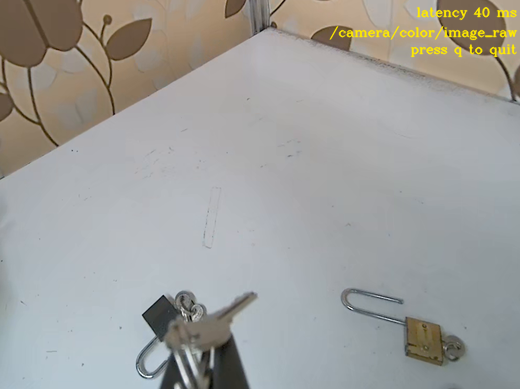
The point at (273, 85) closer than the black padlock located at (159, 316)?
no
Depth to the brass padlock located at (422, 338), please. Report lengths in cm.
33.4
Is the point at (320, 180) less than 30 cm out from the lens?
no
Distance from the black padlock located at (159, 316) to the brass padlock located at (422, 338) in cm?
23.3
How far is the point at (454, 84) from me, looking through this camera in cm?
61.3
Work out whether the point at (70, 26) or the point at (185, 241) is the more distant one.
point at (70, 26)
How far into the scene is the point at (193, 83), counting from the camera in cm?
66.2
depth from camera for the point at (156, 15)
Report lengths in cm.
65.3
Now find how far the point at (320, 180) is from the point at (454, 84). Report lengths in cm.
31.3
